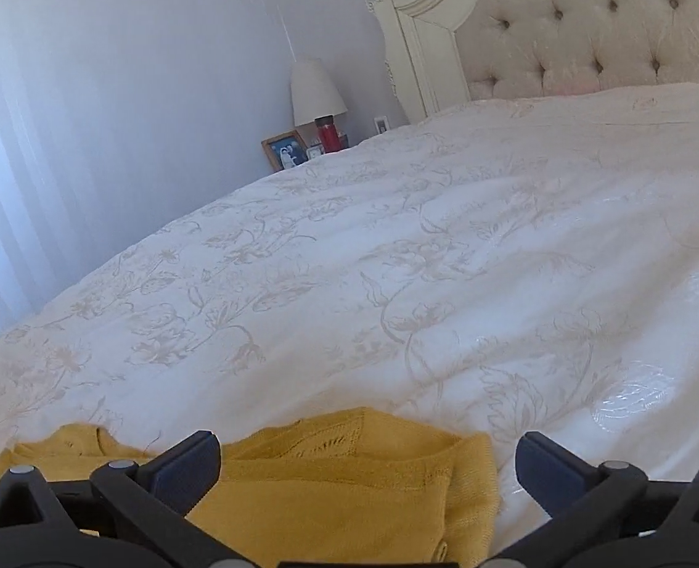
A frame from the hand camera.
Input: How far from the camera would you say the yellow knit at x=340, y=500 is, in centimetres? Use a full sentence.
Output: The estimated depth of the yellow knit at x=340, y=500 from the camera is 21.3 centimetres.
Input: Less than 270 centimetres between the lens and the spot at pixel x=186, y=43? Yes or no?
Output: yes
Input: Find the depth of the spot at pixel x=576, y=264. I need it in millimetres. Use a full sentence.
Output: Relative to the camera, the spot at pixel x=576, y=264 sits at a depth of 360 millimetres.
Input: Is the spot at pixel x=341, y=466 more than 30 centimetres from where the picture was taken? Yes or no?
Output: no
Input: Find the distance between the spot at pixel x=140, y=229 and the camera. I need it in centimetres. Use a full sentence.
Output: From the viewpoint of this photo, the spot at pixel x=140, y=229 is 151.8 centimetres away.
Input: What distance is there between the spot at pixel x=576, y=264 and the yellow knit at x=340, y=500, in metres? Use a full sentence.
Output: The direct distance between the spot at pixel x=576, y=264 and the yellow knit at x=340, y=500 works out to 0.278 metres.
